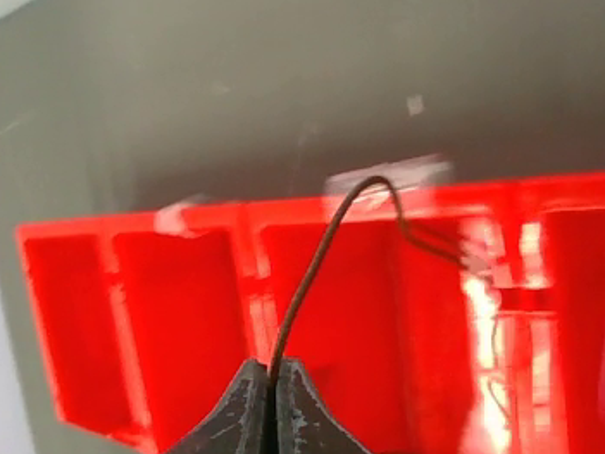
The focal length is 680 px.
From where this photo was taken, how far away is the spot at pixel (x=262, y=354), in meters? 0.29 m
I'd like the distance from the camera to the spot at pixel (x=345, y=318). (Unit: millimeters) 303 mm
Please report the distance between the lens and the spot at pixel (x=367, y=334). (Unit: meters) 0.31 m
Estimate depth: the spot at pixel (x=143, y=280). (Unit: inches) 15 in
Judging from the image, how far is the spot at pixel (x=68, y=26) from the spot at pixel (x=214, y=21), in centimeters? 17 cm
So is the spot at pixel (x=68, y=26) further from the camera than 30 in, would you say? no
